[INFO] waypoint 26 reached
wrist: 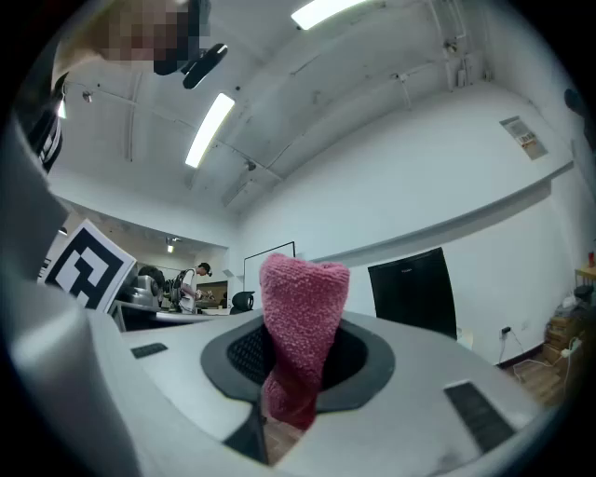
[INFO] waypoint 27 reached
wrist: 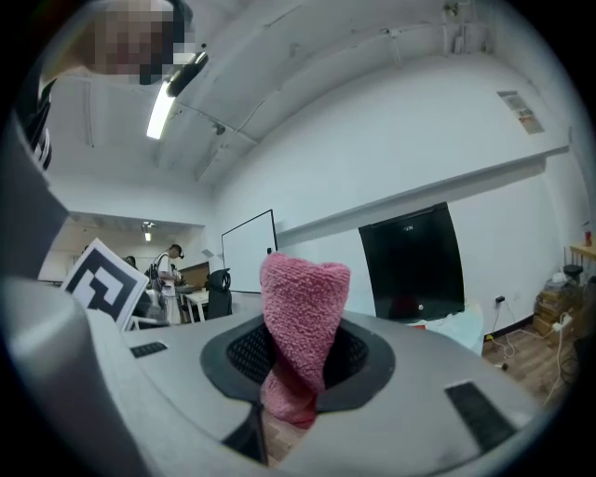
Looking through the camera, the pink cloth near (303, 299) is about 0.2 feet away.
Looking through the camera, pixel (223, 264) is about 6.6 feet away.
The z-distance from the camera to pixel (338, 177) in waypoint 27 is 3.9 feet.
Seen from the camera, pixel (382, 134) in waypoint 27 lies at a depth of 3.1 feet.
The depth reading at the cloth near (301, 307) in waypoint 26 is 0.2 feet.
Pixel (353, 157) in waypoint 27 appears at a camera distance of 3.6 feet.
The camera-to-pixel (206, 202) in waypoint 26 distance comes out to 9.2 feet.
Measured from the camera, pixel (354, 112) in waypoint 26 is 4.4 feet away.
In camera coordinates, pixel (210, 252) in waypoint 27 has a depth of 8.3 feet.
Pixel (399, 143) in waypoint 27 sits 2.9 feet from the camera.
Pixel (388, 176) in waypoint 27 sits 3.1 feet from the camera.
